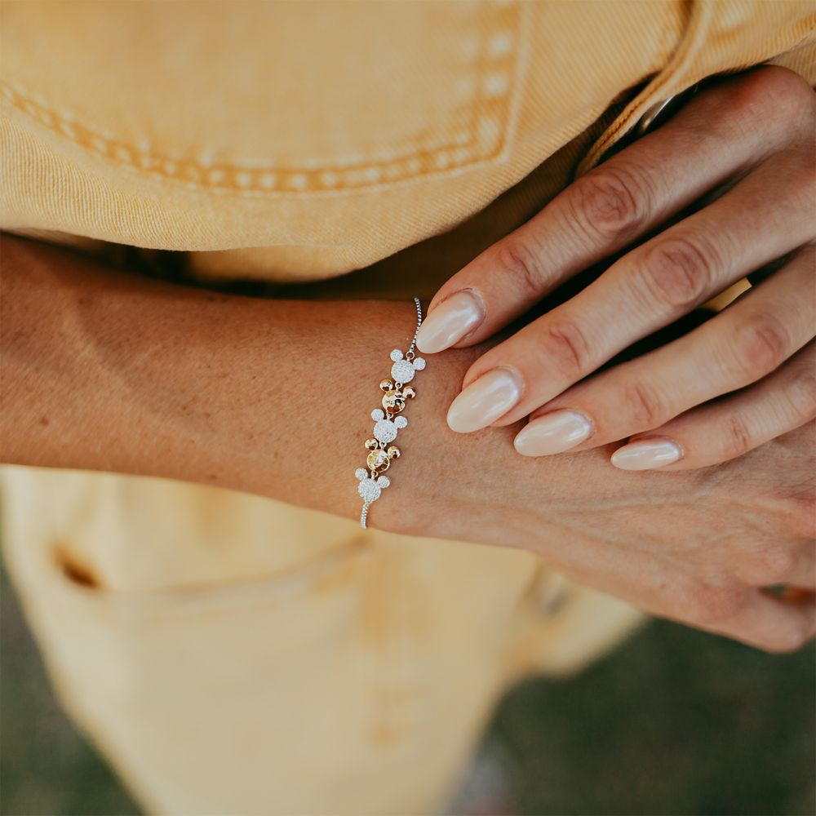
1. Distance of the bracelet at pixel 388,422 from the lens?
around 10.0 inches
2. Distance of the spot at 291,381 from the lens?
around 10.1 inches
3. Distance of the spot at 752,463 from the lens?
around 10.4 inches
